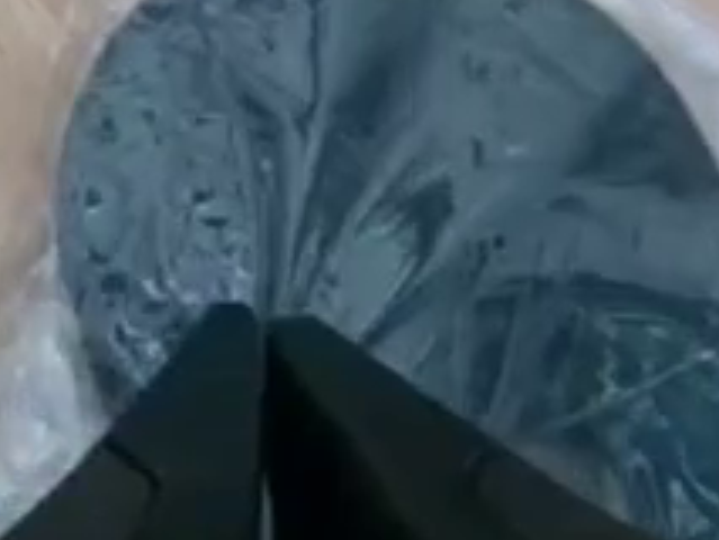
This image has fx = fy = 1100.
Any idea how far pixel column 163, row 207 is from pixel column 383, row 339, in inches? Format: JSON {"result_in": 1}
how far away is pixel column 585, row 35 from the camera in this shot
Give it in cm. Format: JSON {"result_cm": 14}
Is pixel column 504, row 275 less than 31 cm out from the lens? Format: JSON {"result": true}
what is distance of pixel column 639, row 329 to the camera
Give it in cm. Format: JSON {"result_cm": 13}
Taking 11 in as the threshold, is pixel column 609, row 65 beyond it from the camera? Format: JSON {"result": false}
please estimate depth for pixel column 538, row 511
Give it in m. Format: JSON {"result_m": 0.07}
